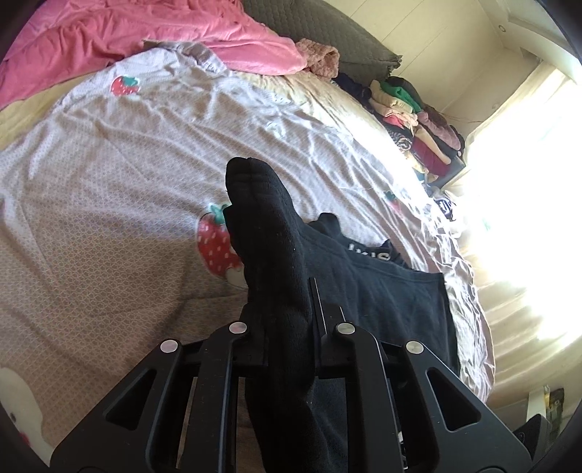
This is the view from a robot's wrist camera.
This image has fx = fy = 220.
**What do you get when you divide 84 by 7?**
Dividing 84 by 7 gives 12.

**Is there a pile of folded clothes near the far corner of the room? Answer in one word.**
Yes

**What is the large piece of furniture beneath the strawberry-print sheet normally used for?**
It is normally used for sleeping or resting.

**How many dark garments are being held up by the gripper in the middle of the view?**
One garment

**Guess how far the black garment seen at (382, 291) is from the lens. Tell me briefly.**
About 23.2cm.

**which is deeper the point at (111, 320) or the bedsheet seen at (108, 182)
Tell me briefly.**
Probably the bedsheet seen at (108, 182).

